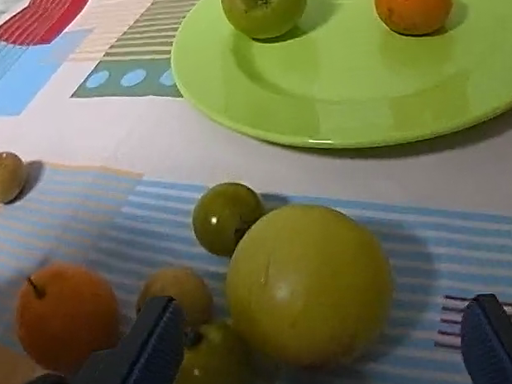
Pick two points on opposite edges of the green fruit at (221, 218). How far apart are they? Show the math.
True size ≈ 2.8 cm
Endpoints: (201, 244), (247, 186)
Size in pixels = √((247 − 201)² + (244 − 186)²) = 74 px
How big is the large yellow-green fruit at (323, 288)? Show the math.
True size ≈ 4.6 cm
Endpoints: (229, 269), (391, 303)
Size in pixels = √((391 − 229)² + (303 − 269)²) = 166 px
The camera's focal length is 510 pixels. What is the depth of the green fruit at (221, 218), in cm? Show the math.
Distance = focal length × true size / size in pixels = 510 × 2.8 / 74 = 19.3 cm
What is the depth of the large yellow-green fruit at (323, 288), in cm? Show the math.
Distance = focal length × true size / size in pixels = 510 × 4.6 / 166 = 14.1 cm
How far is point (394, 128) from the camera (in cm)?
20.2
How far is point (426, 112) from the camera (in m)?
0.208
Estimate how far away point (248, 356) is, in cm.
14.3
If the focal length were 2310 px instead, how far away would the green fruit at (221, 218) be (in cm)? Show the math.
Distance = focal length × true size / size in pixels = 2310 × 2.8 / 74 = 87.4 cm
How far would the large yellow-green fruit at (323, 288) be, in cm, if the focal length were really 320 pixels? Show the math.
Distance = focal length × true size / size in pixels = 320 × 4.6 / 166 = 8.9 cm
